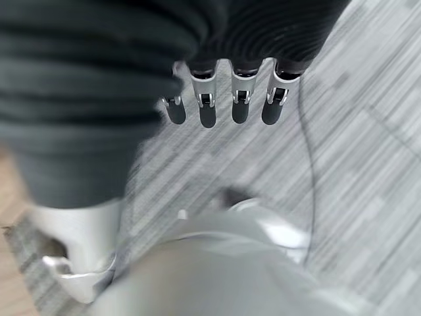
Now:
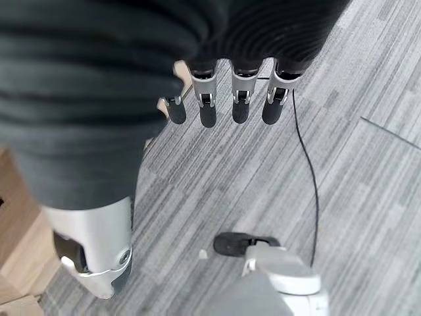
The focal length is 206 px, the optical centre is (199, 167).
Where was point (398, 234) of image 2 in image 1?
[373, 226]
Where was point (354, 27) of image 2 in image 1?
[380, 11]
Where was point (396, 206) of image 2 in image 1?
[377, 199]
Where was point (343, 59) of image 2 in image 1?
[361, 41]
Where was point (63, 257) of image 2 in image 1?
on the gripper
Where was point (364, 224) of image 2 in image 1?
[343, 211]
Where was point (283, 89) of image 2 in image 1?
on the gripper
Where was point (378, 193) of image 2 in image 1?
[364, 184]
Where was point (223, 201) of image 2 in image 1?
[210, 167]
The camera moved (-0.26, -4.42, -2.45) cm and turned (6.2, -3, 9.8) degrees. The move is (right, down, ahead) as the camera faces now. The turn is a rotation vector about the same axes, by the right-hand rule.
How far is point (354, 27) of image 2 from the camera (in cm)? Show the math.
Match in image 1: (380, 11)
Lens distortion: too large to triangulate
Depth ~ 63.0 cm
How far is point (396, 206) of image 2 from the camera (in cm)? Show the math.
Match in image 1: (377, 199)
Lens distortion: small
Corrected for the turn = (377, 199) rotated by (-6.2, 3, -9.8) degrees = (405, 190)
Disparity in y = 190 - 206 = -16 px
Pixels from centre = 190 - 167 = 23 px
Depth = (focal length * move down - pixels from centre * move ahead) / disparity = (206 * (-4.42) - 23 * (-2.45)) / (-16) = (-910.52 - (-56.35)) / (-16) = -854.17 / (-16) = 53.4 cm
